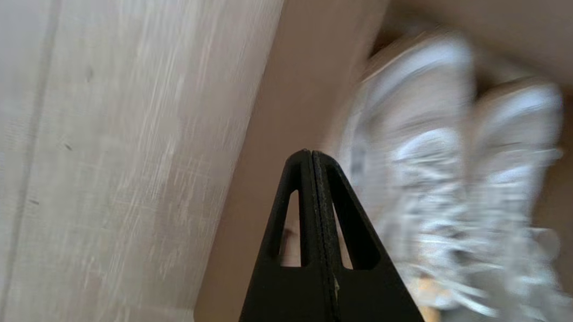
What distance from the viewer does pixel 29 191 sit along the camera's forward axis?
27.0 cm

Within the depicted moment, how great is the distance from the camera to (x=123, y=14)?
0.26 metres

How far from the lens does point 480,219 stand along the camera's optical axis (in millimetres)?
272

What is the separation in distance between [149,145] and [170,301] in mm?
165

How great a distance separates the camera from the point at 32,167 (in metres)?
0.27

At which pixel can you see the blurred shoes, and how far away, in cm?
[420,156], 24.0 cm

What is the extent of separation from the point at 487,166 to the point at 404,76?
0.349 ft

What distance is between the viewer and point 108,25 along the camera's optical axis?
0.26 metres

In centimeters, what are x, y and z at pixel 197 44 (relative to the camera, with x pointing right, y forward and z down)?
(-7.1, 28.2, -9.2)

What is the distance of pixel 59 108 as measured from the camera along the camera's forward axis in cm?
26.0

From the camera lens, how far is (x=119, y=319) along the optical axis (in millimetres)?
333

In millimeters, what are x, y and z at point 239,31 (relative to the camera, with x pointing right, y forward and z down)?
(-38, 289, -105)

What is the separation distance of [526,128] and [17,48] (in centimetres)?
37.4

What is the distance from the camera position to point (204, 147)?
1.011ft

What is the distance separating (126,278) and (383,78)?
0.931 ft

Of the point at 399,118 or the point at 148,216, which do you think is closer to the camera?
the point at 399,118
